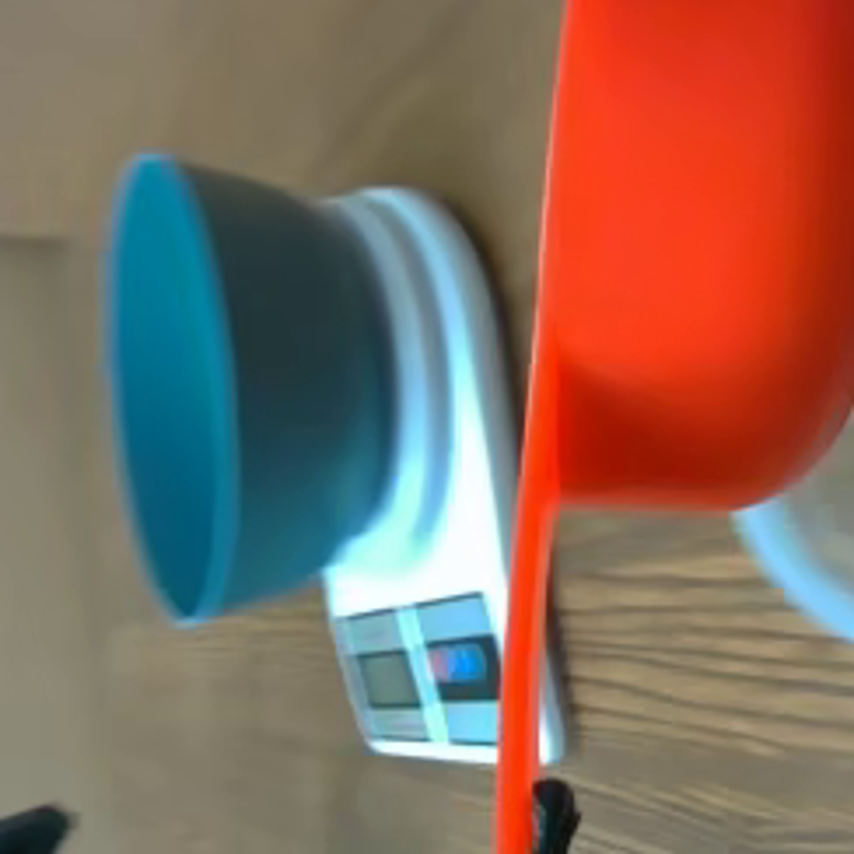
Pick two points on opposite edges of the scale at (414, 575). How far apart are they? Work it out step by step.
Actual size ~ 21.5 cm
Edges: (417, 753), (423, 197)
Size in pixels = sqrt((423 - 417)**2 + (753 - 197)**2) = 556 px
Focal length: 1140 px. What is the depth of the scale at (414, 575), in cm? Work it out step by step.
Distance from the camera = focal length * actual size / size in pixels = 1140 * 21.5 / 556 = 44.1 cm
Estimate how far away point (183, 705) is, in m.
0.86
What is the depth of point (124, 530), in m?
0.97
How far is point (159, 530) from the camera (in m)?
0.46
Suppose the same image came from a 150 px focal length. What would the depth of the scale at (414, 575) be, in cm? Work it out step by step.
Distance from the camera = focal length * actual size / size in pixels = 150 * 21.5 / 556 = 5.8 cm
